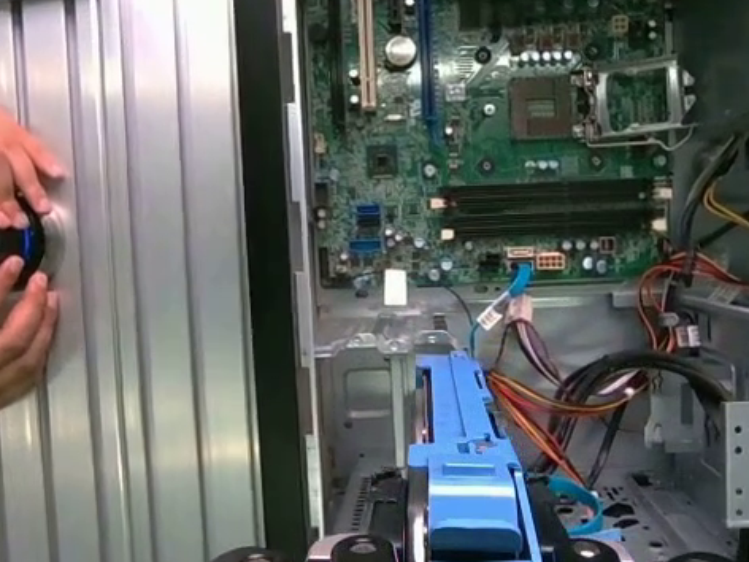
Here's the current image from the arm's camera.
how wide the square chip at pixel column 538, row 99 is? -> approximately 4.2 cm
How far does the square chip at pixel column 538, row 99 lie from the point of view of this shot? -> approximately 42.2 cm
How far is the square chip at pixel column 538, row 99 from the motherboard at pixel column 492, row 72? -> approximately 3.6 cm
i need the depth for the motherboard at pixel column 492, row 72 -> approximately 42.4 cm
